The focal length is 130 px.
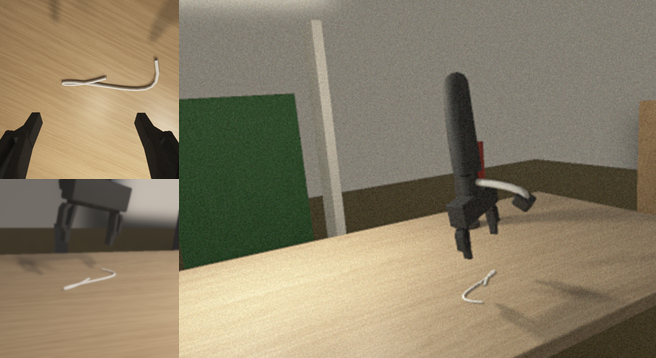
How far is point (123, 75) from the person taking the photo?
0.685ft

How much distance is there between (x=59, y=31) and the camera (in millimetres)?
189

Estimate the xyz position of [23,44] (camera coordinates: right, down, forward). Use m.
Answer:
(-0.109, -0.075, 0.209)

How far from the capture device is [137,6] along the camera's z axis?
15.9cm

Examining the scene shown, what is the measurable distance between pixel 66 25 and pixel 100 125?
0.202m

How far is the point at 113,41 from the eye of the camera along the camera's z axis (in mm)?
185

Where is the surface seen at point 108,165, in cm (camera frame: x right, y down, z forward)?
(5.1, 20.9, 35.2)

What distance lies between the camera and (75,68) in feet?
0.709

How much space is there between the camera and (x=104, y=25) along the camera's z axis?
176mm

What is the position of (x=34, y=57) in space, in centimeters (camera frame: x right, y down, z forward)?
(-9.6, -5.6, 21.8)

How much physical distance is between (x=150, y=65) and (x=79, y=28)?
0.118 m

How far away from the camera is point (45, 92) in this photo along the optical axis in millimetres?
254

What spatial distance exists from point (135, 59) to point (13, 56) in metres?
0.207

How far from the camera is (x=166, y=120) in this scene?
24.2cm

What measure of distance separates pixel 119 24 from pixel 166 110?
0.170 meters

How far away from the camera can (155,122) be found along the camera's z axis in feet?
0.813
